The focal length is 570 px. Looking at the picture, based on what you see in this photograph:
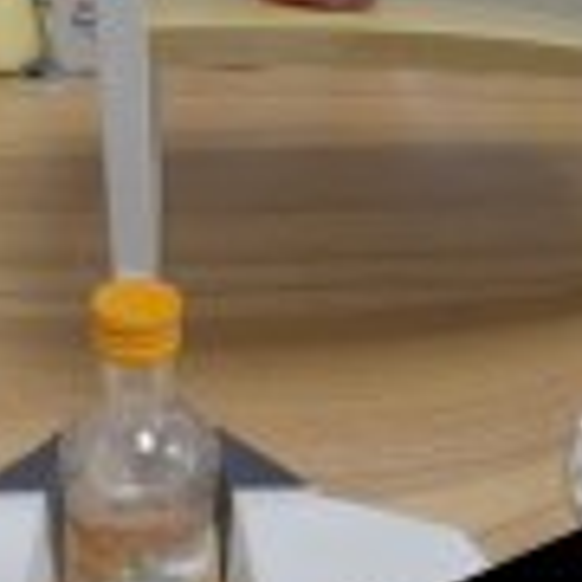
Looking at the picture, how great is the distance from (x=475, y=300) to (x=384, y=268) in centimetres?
5.6

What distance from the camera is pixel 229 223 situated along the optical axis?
1.086ft

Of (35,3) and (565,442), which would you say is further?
(35,3)

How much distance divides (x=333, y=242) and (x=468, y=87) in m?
0.33

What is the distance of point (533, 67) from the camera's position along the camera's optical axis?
146mm

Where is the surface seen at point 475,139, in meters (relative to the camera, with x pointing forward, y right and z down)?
(0.454, 0.163, -0.118)

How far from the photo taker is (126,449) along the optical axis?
10.4cm

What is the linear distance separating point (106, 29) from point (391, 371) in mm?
197

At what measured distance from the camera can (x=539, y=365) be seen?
10.65 inches

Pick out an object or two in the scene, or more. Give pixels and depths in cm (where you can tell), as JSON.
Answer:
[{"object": "orange cap", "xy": [139, 320], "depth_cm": 9.3}, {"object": "small clear bottle", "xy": [139, 475]}, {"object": "shelf", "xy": [468, 16], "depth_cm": 15.3}, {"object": "wooden counter", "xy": [371, 248], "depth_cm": 32.8}]

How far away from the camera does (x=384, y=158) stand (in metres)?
0.41

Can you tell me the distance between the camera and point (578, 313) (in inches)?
11.85

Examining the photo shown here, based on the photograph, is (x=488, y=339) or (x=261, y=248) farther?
(x=261, y=248)

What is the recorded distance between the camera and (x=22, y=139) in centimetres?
38.0

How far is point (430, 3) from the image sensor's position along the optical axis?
0.16 m

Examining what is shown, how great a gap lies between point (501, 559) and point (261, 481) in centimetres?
14.2

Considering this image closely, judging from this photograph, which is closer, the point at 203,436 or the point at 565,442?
the point at 203,436

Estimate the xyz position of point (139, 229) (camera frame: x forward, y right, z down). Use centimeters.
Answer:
(15.3, -4.2, -1.7)
